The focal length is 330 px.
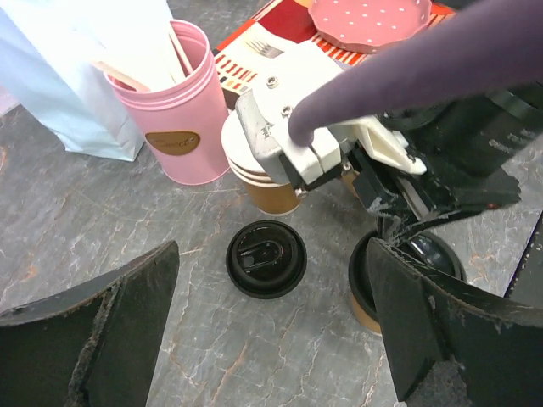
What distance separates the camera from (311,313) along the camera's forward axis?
0.34 metres

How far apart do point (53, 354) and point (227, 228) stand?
32.9 cm

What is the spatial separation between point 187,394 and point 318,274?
0.17 metres

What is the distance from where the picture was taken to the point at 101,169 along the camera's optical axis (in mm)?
450

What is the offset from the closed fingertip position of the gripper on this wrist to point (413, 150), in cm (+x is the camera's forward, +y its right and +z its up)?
(1.3, 6.9, 4.5)

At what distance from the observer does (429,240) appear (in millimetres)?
256

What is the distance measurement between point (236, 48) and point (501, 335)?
562 mm

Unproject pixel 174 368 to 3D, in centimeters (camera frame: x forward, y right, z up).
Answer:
(32.5, -10.1, -16.1)

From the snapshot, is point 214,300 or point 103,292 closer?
point 103,292

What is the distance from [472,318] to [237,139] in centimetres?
26.3

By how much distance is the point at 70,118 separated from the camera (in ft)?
1.27

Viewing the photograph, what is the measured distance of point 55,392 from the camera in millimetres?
69

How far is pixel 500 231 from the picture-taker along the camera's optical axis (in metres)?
0.37

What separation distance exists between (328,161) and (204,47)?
270mm

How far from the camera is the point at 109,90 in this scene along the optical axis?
1.245 ft

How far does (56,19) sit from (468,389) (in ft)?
1.32

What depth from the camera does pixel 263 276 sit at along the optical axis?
0.34 metres

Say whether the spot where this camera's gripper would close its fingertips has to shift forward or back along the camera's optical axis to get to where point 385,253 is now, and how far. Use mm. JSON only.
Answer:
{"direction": "back", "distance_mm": 23}

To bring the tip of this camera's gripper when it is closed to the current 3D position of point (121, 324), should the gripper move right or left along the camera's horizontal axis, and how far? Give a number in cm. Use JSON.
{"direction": "left", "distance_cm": 4.2}

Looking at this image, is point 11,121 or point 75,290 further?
point 11,121

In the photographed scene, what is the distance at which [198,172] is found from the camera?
0.41m

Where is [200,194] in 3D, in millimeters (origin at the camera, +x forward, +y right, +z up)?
(419, -95, 13)

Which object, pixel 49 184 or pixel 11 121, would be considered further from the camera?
pixel 11 121

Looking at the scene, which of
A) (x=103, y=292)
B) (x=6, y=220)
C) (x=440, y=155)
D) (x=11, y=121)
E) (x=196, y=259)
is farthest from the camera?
(x=11, y=121)

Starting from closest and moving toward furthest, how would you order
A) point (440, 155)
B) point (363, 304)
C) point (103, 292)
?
point (103, 292) < point (440, 155) < point (363, 304)

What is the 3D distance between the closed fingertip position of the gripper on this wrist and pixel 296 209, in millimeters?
253

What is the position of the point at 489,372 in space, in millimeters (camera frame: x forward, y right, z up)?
(65, 42, -33)
